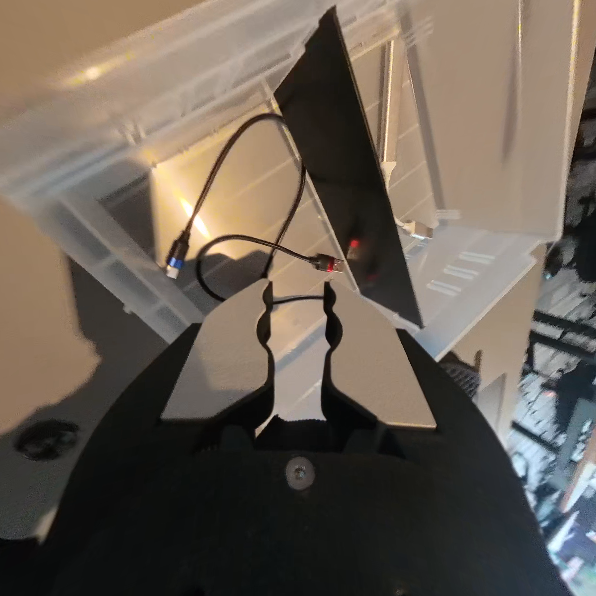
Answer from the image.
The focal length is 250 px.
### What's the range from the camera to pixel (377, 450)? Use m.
about 0.065m

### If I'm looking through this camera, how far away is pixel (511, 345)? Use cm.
about 49.6cm

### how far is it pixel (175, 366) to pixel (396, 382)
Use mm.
about 67mm

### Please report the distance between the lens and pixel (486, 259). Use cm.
about 22.6cm

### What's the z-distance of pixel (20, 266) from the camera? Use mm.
about 146mm

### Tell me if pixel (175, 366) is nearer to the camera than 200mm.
yes

